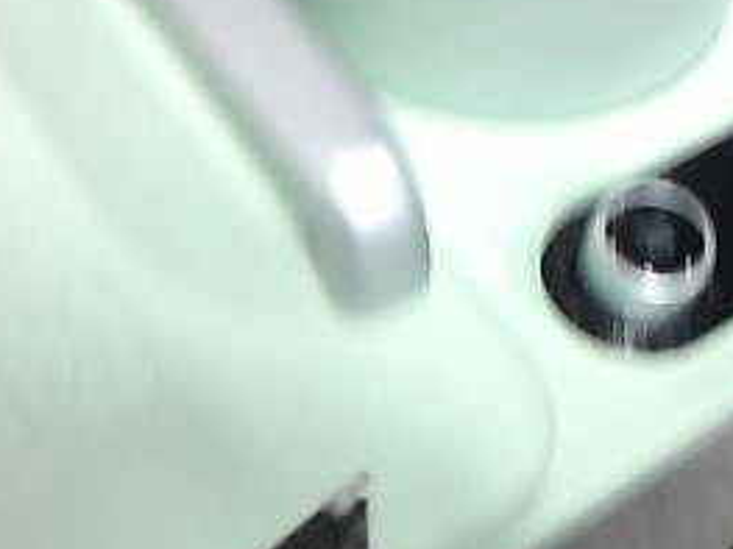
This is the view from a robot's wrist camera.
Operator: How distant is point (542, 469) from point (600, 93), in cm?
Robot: Estimated: 11.9 centimetres.
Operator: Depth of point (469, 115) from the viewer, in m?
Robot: The camera is 0.349 metres from point (469, 115).
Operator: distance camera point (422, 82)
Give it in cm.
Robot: Looks like 34.2 centimetres.
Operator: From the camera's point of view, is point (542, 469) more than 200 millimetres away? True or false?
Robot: true
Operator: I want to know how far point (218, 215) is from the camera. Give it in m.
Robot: It's 0.292 metres away.
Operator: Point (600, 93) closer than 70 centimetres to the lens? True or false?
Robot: true
